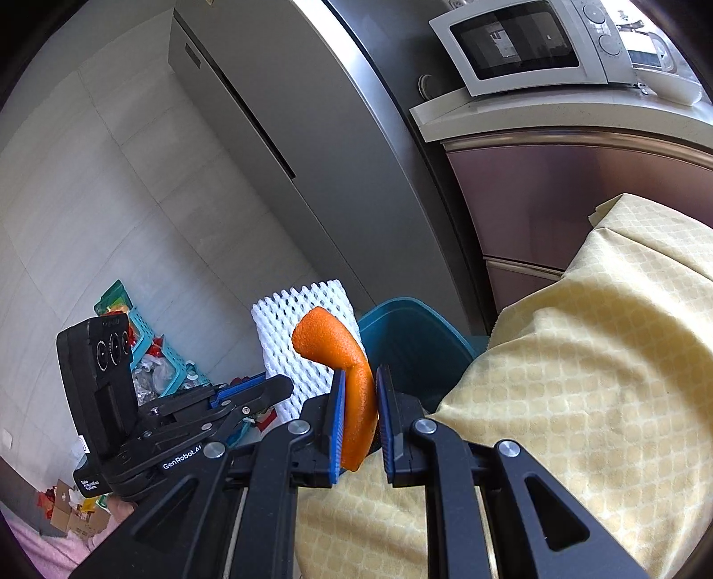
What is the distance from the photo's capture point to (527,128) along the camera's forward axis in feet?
1.073

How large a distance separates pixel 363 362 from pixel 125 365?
0.181 metres

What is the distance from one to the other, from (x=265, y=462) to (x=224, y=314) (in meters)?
1.368

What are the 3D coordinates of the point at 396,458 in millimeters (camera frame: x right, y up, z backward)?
(11, -43, -69)

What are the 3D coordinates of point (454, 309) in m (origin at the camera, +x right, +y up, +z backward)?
(0.288, -0.003, -0.789)

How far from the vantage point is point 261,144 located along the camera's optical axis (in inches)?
31.78

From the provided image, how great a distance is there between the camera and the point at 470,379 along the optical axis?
0.165 metres

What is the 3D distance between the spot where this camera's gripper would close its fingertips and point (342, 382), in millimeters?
21

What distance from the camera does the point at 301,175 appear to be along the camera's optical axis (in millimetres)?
803

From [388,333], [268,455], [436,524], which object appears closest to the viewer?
[436,524]

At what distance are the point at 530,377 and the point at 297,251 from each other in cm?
137.6

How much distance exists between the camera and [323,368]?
18.8cm

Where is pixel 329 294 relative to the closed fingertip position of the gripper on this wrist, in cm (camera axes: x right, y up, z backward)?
(-2.4, 4.8, -8.4)

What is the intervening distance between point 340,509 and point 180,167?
1.402m

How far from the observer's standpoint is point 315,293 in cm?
21.2

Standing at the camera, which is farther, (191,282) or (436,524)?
(191,282)

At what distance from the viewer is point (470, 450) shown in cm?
7.2

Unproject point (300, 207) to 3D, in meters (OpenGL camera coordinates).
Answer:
(-0.229, 0.394, -1.002)

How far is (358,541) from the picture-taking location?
117 mm

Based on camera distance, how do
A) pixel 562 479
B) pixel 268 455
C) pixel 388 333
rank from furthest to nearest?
pixel 388 333 > pixel 562 479 > pixel 268 455

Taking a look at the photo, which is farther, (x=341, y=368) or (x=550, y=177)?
(x=550, y=177)

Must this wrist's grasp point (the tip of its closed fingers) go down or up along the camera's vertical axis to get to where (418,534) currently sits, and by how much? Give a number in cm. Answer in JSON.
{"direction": "down", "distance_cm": 8.2}

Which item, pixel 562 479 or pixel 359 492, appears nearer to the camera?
pixel 562 479

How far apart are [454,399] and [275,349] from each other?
0.424 ft

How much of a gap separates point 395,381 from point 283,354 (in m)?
0.246

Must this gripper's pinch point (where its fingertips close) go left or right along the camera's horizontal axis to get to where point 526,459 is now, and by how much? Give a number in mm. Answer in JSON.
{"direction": "right", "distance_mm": 46}

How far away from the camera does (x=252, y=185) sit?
116.6 cm
